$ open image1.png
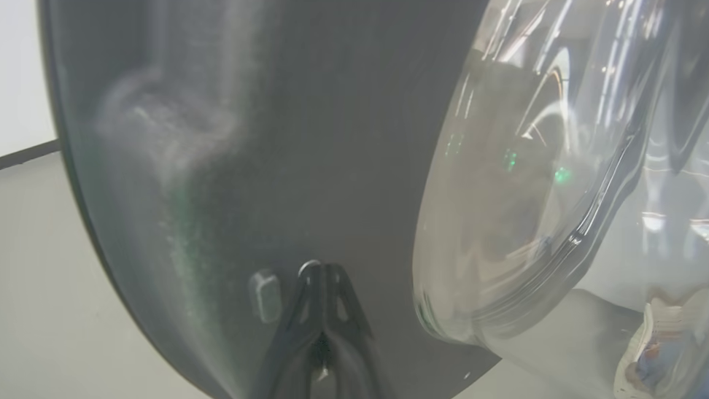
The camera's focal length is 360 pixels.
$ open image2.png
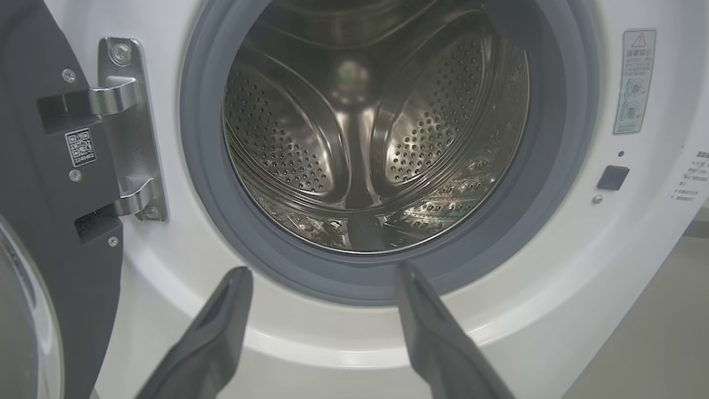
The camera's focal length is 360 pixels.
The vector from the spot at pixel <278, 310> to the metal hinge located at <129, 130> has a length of 214 mm.
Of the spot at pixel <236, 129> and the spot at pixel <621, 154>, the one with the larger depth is the spot at pixel <236, 129>.
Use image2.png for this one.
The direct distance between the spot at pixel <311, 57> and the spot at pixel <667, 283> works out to 1122 mm.
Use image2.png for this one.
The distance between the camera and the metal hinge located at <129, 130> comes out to 243 mm.
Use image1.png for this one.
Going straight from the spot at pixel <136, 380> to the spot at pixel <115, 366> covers 51 mm.
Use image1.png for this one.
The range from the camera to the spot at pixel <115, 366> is 547 mm.
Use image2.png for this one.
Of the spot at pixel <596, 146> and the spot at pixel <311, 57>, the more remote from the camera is the spot at pixel <311, 57>.
